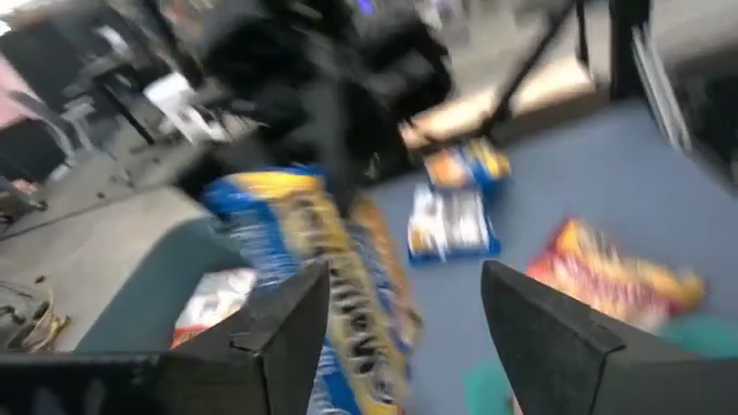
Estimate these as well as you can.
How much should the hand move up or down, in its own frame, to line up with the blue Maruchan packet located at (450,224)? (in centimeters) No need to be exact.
12 down

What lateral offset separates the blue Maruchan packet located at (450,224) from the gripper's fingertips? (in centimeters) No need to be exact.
9 to the right

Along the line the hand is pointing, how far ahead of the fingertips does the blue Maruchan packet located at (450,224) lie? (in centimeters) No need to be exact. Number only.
34

